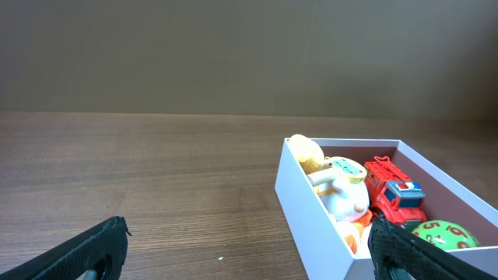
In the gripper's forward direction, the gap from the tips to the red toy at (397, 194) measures 7.0 in.
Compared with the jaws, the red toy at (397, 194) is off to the right.
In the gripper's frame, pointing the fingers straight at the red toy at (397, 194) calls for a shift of 7.1 in to the right and 4.9 in down.
